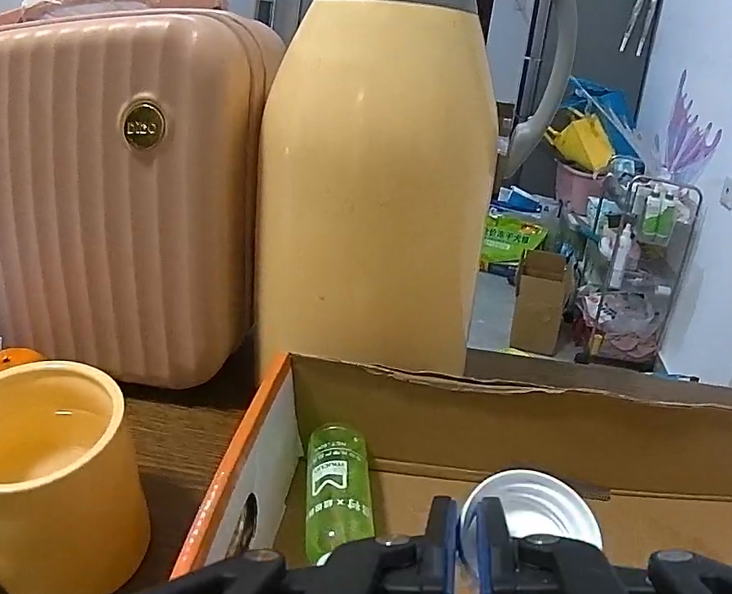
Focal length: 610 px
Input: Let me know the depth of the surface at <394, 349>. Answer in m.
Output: 0.35 meters
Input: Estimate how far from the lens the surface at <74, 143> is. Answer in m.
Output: 0.31 meters
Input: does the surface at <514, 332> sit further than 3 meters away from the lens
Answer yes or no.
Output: no
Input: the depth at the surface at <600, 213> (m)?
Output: 2.08 meters
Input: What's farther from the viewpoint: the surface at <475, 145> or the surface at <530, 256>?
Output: the surface at <530, 256>
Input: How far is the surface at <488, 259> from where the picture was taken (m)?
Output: 2.58 meters
